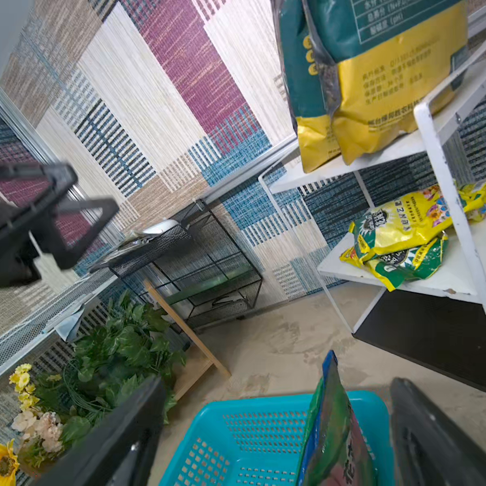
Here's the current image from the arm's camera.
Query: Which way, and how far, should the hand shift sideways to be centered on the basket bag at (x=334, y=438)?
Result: 0.046 meters to the right
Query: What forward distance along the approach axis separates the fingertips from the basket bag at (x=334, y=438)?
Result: roughly 0.070 meters
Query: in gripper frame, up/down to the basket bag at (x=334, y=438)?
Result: 0.145 meters down
